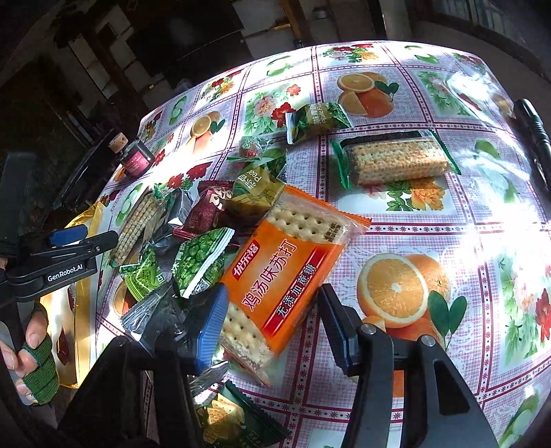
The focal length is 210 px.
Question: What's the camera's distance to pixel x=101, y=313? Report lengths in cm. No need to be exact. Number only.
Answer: 19

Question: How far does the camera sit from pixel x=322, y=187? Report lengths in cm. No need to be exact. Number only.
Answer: 17

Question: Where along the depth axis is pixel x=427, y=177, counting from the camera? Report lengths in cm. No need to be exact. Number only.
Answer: 14

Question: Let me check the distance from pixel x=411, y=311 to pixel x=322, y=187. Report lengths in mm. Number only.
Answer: 115

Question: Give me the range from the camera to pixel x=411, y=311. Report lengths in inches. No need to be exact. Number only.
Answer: 4

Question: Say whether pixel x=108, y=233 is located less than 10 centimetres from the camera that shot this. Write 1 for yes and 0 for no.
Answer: 0

